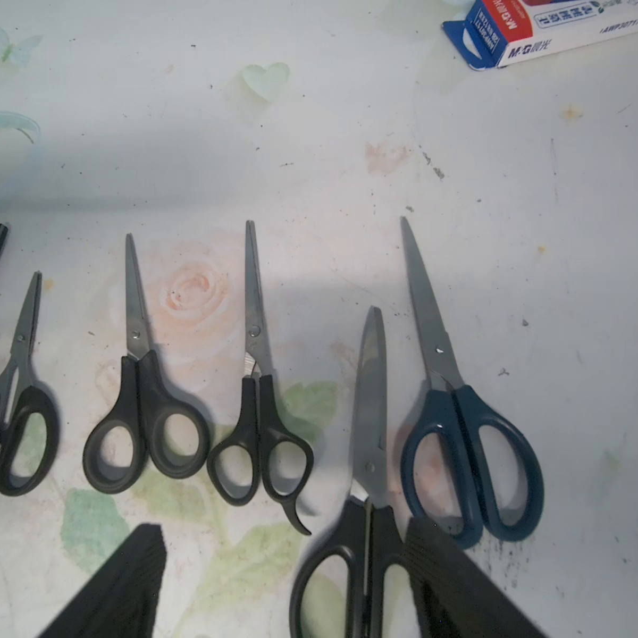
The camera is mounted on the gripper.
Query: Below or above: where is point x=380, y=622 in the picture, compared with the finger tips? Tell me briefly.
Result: In the picture, point x=380, y=622 is below the finger tips.
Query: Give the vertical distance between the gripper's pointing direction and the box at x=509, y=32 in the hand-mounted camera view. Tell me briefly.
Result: Offset is 14.7 centimetres up.
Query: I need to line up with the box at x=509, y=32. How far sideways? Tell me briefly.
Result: Probably 15.9 centimetres right.
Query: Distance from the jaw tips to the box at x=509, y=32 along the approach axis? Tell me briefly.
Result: About 24.1 centimetres along the axis.
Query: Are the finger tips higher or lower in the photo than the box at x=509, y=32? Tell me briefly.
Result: In the photo, the finger tips appear lower than the box at x=509, y=32.
